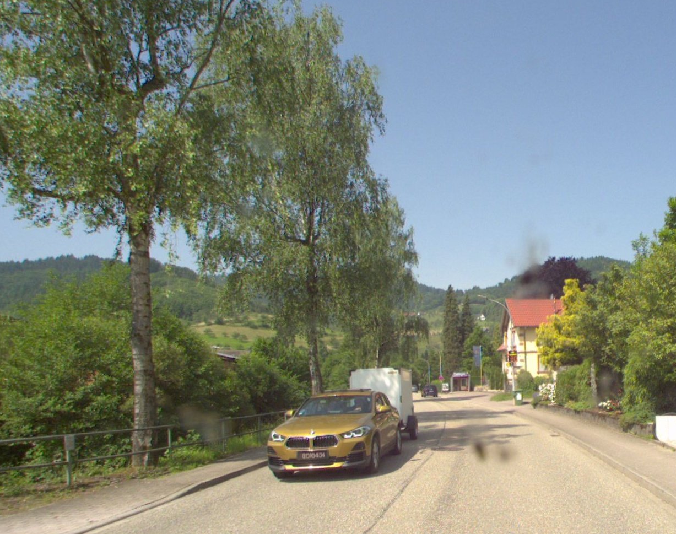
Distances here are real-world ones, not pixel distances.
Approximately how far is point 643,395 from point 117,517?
39.6ft

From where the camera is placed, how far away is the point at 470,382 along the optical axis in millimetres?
75073

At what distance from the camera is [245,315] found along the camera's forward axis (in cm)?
2128

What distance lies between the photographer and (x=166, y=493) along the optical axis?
874 cm

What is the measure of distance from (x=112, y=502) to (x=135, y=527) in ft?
6.16

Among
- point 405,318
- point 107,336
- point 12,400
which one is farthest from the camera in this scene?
point 405,318

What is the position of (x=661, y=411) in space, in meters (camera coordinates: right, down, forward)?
(7.87, 3.33, 11.36)

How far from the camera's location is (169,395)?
25910mm

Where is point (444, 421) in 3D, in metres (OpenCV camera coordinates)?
(4.41, 6.32, 21.84)

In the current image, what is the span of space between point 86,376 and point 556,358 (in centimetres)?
1979

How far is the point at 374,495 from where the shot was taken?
24.2 feet

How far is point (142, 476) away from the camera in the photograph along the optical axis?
10190 mm

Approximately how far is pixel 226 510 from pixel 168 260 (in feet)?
15.1

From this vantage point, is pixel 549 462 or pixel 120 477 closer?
pixel 549 462

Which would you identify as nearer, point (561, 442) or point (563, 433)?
point (561, 442)

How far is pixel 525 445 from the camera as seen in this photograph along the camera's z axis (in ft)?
40.2

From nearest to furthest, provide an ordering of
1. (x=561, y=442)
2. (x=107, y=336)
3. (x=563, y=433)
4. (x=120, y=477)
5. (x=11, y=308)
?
(x=120, y=477) < (x=561, y=442) < (x=563, y=433) < (x=107, y=336) < (x=11, y=308)

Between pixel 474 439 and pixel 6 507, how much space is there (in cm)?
992

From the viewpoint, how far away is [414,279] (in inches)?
2043

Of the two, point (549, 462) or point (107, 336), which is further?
point (107, 336)

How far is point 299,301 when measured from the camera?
2233cm

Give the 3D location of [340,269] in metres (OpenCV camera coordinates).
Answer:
(0.25, 0.12, 22.38)

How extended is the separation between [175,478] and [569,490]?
6817 mm
